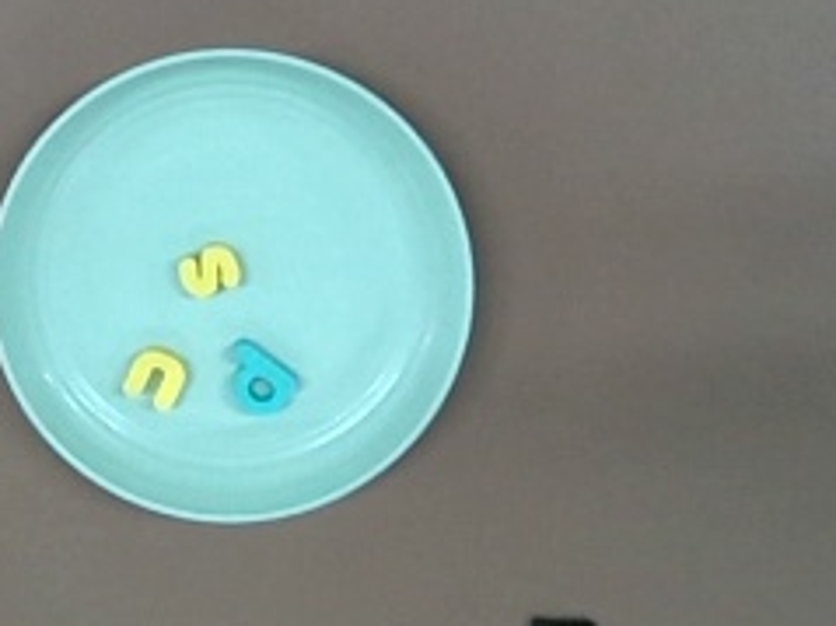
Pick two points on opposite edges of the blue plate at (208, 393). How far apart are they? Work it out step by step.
Actual size ≈ 19.7 cm
Opposite edges: (229, 50), (229, 519)
Size in pixels = 519 - 50 = 469 px
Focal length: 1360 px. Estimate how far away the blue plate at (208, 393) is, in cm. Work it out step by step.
Distance = focal length × actual size / size in pixels = 1360 × 19.7 / 469 = 57.1 cm
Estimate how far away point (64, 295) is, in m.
0.571
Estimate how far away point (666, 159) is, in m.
0.564
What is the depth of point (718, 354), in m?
0.574
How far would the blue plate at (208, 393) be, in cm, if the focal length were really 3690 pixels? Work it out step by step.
Distance = focal length × actual size / size in pixels = 3690 × 19.7 / 469 = 155.0 cm
